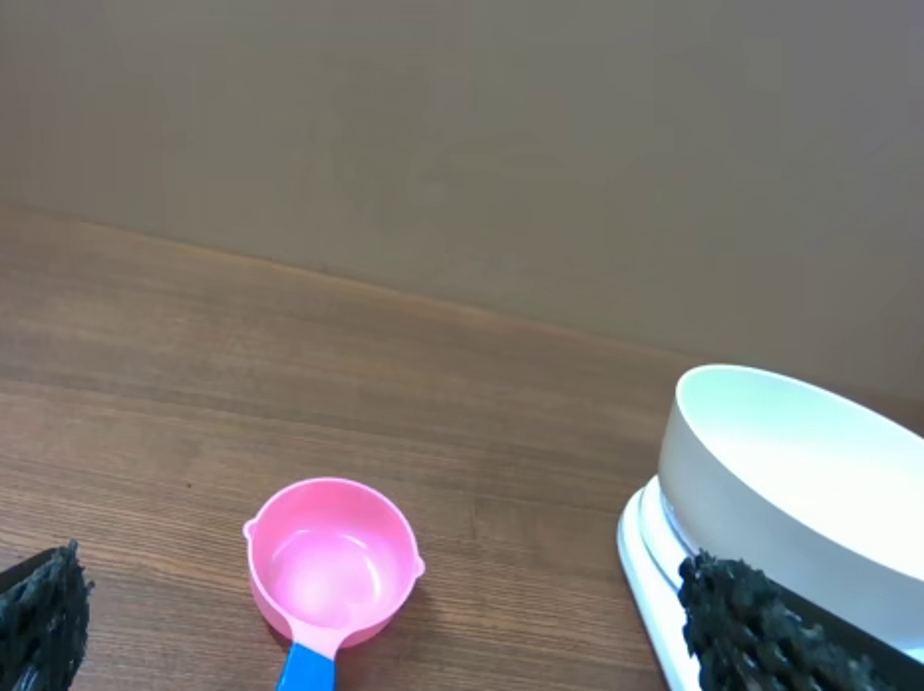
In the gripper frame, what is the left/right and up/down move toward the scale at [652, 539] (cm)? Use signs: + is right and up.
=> 13.4, -16.3
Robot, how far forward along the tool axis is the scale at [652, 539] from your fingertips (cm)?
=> 19.3
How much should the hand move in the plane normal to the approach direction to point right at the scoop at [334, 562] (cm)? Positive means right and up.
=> -3.0, -14.9
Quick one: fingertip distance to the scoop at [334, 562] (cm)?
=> 22.2
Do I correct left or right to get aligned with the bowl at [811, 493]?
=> right
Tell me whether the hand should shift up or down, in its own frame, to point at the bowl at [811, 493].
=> down
